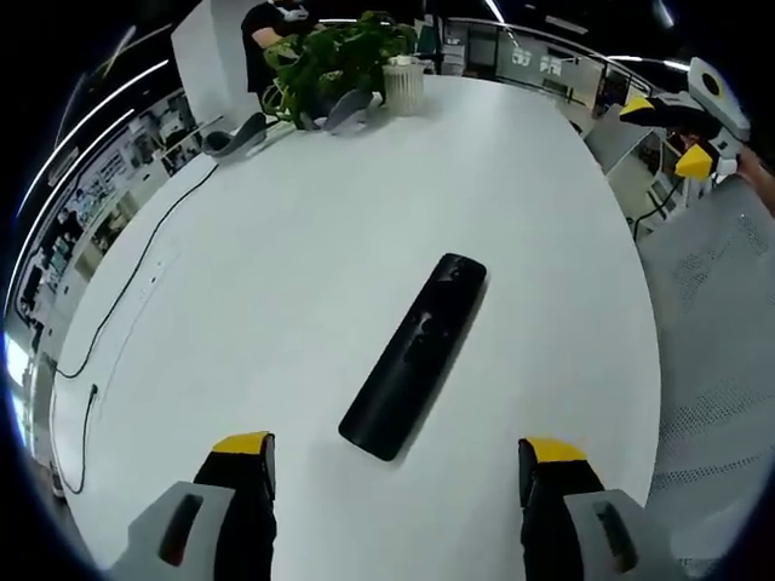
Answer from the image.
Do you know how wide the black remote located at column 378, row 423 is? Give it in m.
That'd be about 0.037 meters.
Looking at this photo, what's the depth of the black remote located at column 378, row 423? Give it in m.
Roughly 0.133 meters.
